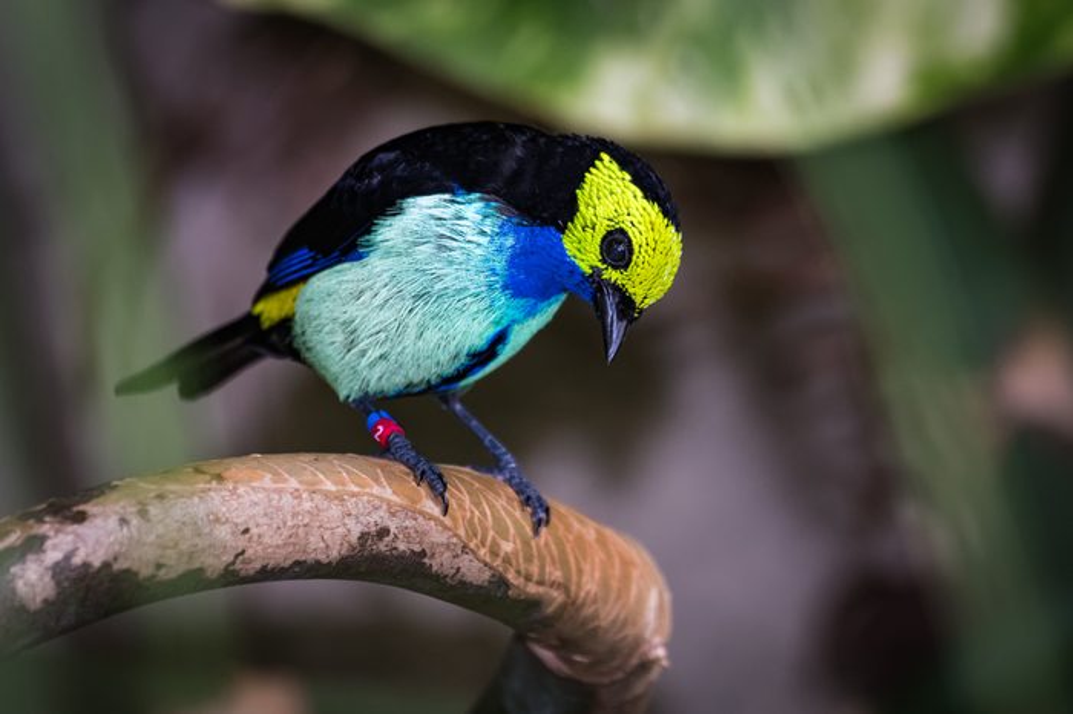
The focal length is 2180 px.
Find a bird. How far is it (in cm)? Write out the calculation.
Pixel: (446, 278)
Edges: (120, 393), (667, 190)
Size in pixels = sqrt((667 - 120)^2 + (393 - 190)^2) = 583 px
Real size ≈ 12.8 cm
Distance from the camera = focal length * real size / size in pixels = 2180 * 12.8 / 583 = 47.9 cm
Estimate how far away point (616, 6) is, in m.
0.633
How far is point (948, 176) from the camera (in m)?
0.654
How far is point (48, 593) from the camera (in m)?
0.362
